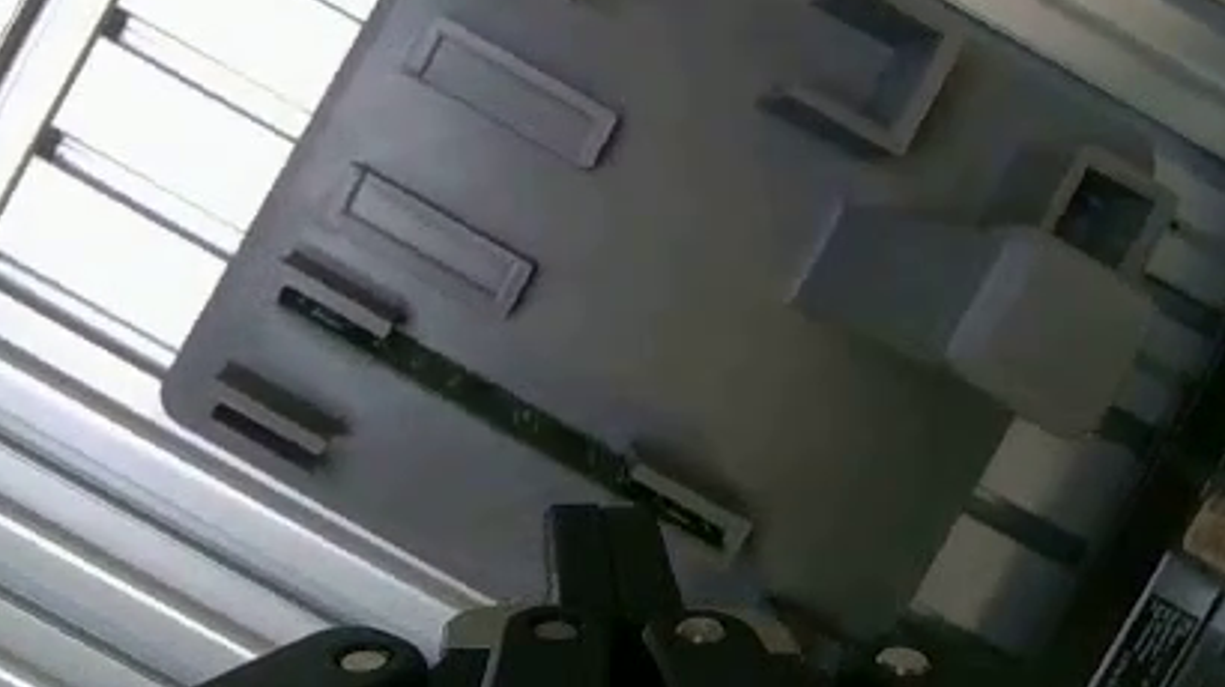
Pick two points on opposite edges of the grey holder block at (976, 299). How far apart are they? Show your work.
Physical size ~ 2.7 cm
Opposite edges: (944, 366), (1012, 227)
Apparent size = sqrt((1012 - 944)**2 + (366 - 227)**2) = 155 px
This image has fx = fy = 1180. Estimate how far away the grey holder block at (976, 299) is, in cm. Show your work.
Depth = focal length * physical size / apparent size = 1180 * 2.7 / 155 = 20.6 cm
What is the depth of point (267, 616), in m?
0.341
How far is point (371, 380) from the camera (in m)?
0.334
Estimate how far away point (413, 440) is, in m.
0.334
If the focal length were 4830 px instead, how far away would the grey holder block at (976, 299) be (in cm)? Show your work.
Depth = focal length * physical size / apparent size = 4830 * 2.7 / 155 = 84.1 cm
